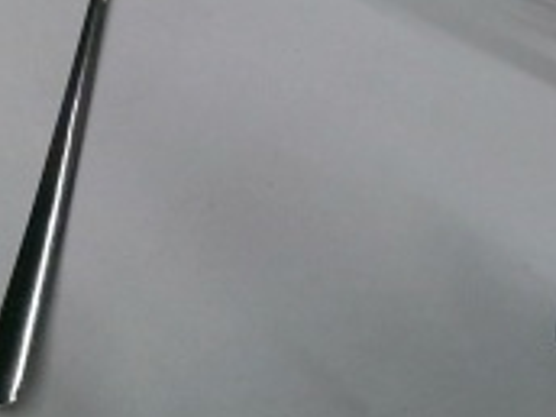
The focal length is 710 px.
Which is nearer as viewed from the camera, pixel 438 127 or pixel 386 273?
pixel 386 273

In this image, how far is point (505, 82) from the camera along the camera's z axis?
0.587ft

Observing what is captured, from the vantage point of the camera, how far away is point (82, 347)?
13.5 centimetres

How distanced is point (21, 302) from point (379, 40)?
112mm

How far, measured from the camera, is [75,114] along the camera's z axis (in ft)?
0.553

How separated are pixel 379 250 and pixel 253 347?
0.034 meters

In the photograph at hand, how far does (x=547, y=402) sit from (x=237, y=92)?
93 millimetres

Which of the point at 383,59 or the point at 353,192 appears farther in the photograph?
the point at 383,59

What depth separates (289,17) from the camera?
0.628ft

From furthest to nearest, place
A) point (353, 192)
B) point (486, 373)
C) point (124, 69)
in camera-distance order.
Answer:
point (124, 69)
point (353, 192)
point (486, 373)

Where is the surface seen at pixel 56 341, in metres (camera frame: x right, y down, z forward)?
(-0.044, 0.026, 0.136)

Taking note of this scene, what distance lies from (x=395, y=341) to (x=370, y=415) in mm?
15

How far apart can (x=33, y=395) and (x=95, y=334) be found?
1.6 cm

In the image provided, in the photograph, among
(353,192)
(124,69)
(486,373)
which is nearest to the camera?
(486,373)

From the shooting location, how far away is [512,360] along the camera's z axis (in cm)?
13.8

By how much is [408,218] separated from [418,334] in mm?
26

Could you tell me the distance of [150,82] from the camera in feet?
0.579

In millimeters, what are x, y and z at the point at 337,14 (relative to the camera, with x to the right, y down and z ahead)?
(16, -53, 192)

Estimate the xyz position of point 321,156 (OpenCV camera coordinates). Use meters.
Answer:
(0.009, -0.012, 0.164)

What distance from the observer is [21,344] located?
13.4cm

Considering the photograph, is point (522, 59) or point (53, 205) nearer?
point (53, 205)

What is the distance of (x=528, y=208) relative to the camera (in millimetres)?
158

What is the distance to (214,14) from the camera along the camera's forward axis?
0.629 ft
